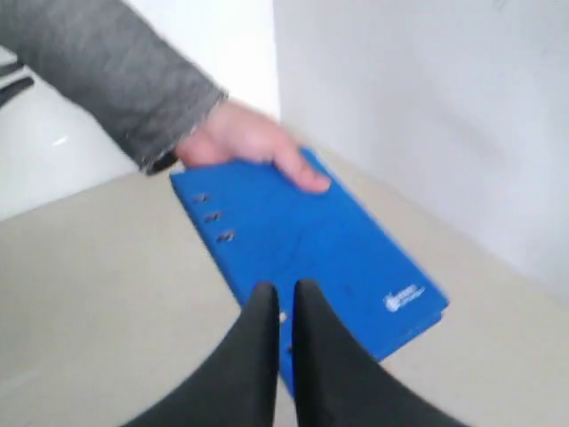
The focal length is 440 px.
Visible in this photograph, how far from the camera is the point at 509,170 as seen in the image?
1.939 feet

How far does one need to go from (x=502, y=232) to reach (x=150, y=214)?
61.4 centimetres

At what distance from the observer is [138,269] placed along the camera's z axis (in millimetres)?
724

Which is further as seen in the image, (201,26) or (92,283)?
(201,26)

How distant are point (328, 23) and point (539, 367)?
62.9cm

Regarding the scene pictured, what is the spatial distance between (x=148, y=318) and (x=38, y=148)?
41.1 cm

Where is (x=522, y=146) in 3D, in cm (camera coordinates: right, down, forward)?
(30.3, -6.1, 56.0)

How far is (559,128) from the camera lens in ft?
1.67

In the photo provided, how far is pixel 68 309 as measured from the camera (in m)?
0.66

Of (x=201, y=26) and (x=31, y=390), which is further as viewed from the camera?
(x=201, y=26)

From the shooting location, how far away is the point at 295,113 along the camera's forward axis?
1.03 metres

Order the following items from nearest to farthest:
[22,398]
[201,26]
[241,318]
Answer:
[241,318], [22,398], [201,26]

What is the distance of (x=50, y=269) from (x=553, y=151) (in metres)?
0.76

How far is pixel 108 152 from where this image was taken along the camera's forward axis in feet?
2.92

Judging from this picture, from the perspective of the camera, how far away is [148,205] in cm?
88.5

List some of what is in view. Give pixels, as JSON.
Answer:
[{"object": "blue binder", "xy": [312, 237]}]

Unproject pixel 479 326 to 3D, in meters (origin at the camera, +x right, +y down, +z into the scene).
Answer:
(0.264, 0.177, 0.593)

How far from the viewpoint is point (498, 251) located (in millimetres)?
659
